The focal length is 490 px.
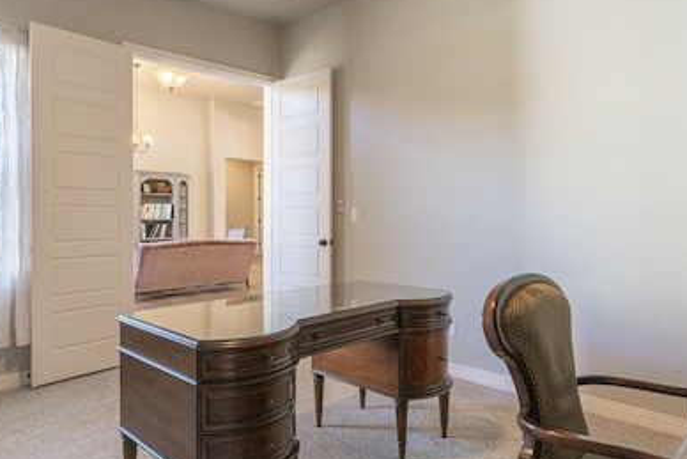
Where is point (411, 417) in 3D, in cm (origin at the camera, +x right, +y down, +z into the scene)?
(38, 110, 297)

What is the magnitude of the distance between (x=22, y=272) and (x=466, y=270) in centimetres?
307

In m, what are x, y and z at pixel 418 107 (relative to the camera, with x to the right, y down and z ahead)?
(0.56, -0.94, 3.86)

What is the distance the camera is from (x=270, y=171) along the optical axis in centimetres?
484

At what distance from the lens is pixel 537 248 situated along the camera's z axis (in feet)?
10.9

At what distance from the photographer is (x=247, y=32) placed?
458 centimetres

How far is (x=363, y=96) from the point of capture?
420 centimetres

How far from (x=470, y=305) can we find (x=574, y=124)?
1.36m

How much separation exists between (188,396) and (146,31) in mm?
3325

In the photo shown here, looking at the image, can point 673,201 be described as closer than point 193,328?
No

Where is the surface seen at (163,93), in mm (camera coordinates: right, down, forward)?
(-3292, -2491, 8568)

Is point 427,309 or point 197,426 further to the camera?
point 427,309

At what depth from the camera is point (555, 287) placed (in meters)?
1.70

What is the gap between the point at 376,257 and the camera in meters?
4.14

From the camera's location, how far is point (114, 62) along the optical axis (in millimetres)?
3516

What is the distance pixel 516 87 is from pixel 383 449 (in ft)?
7.86

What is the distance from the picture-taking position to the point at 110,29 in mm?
3600

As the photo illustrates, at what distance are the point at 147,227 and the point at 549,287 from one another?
8.10m

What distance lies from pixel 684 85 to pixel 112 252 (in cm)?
373

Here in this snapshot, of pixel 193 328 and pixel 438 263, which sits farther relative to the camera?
pixel 438 263

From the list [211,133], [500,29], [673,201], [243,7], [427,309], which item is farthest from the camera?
[211,133]

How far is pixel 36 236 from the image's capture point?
121 inches

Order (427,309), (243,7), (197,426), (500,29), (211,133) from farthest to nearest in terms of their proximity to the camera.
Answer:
(211,133) → (243,7) → (500,29) → (427,309) → (197,426)
